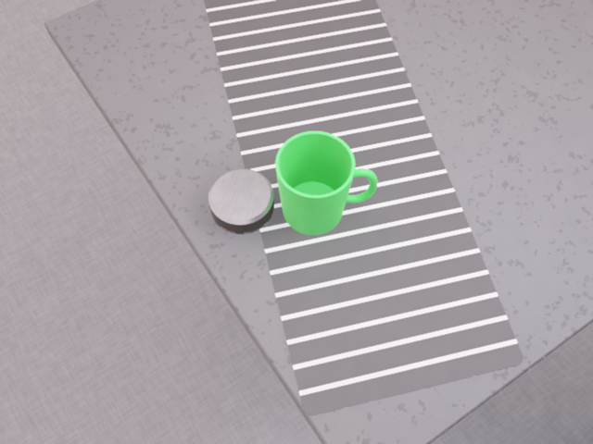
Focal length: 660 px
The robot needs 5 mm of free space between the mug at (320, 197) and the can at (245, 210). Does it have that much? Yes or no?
yes
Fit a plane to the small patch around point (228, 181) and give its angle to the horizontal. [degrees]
approximately 0°
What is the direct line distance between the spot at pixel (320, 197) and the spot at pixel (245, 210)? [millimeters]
approximately 121 mm
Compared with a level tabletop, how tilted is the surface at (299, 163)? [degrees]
approximately 86°
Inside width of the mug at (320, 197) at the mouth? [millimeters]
approximately 88 mm
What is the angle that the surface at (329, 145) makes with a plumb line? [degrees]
approximately 3°
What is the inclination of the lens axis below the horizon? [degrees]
approximately 62°
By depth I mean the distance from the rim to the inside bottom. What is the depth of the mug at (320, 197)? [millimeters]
approximately 102 mm
